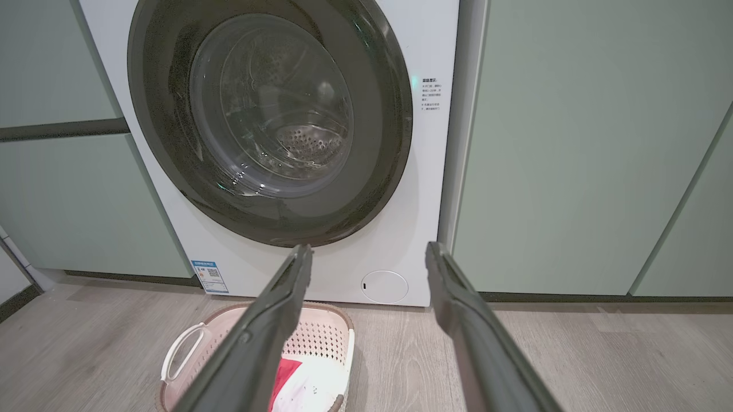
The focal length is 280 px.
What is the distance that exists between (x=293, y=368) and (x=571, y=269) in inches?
24.51

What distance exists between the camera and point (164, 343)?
679mm

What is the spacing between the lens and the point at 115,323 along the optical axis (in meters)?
0.742

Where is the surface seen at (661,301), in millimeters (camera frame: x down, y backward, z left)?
(245, -691, -762)

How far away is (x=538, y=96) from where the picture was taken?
0.445m

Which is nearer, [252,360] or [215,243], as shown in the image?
[252,360]

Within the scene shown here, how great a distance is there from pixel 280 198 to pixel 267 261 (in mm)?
202

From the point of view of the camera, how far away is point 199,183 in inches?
21.91

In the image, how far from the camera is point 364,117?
45.3 centimetres

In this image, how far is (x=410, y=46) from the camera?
0.419 metres

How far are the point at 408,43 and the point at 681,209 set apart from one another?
2.024ft

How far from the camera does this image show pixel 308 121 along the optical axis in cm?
51.5

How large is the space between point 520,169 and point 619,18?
255mm

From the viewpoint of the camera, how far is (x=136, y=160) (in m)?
0.578

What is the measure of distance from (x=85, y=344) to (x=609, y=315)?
1335 mm

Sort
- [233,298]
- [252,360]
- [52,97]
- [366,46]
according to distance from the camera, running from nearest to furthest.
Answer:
[252,360] → [366,46] → [52,97] → [233,298]

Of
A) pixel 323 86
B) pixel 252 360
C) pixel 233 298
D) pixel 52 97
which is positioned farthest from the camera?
pixel 233 298

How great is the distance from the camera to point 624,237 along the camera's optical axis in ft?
1.841

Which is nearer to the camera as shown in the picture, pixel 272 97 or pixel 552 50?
pixel 552 50

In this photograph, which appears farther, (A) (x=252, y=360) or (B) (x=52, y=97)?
(B) (x=52, y=97)

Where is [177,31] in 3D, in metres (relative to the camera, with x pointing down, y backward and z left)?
(-0.273, -0.427, 0.293)

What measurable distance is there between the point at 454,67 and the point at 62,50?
0.689 metres

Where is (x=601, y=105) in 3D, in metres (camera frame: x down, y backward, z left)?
(-0.164, -0.444, -0.382)
